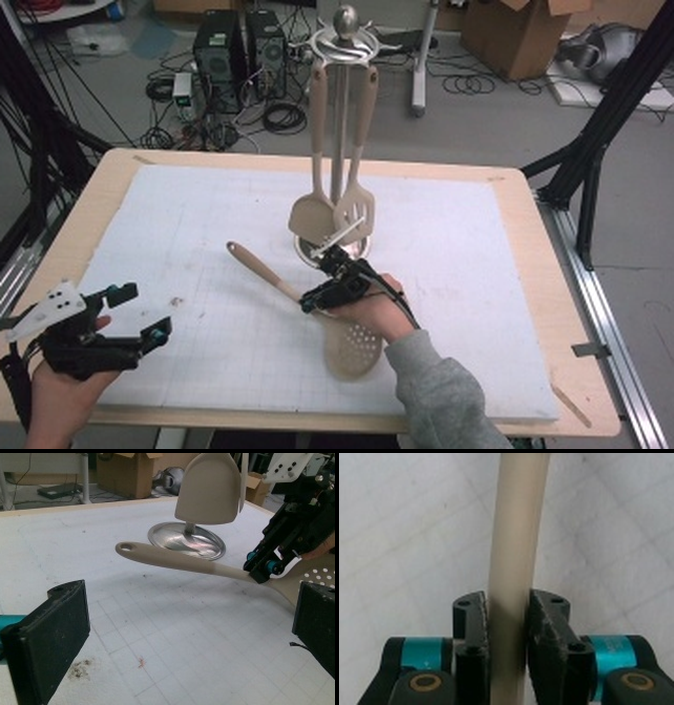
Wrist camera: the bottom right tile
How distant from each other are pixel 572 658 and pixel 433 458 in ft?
0.482

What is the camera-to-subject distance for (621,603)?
5.53 inches

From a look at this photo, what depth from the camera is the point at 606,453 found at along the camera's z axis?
166 mm

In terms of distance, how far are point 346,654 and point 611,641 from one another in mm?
124

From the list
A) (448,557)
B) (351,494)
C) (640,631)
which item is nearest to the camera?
(640,631)

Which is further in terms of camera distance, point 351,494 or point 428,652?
point 351,494

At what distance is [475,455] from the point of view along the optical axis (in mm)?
183

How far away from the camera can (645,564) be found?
144 millimetres

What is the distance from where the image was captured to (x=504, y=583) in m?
0.099

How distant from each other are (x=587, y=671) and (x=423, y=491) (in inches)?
5.41

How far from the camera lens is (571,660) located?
0.074 m

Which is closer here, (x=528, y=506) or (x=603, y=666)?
(x=603, y=666)

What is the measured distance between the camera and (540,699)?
0.089 meters

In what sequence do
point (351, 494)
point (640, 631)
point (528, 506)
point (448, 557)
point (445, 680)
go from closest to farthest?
point (445, 680) → point (528, 506) → point (640, 631) → point (448, 557) → point (351, 494)

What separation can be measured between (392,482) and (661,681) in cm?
16.4

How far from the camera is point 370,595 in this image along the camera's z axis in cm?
16.8

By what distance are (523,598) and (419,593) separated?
0.076 metres

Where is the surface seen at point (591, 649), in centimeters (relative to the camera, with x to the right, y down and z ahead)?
(1.7, 1.4, 7.5)

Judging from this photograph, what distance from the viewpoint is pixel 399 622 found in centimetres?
15.9

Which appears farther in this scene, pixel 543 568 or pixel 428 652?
pixel 543 568

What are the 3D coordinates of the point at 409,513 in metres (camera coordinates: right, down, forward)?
(-0.048, -0.032, 0.180)

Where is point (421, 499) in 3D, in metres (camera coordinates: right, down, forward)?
(-0.042, -0.039, 0.181)

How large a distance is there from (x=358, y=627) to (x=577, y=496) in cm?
11.3
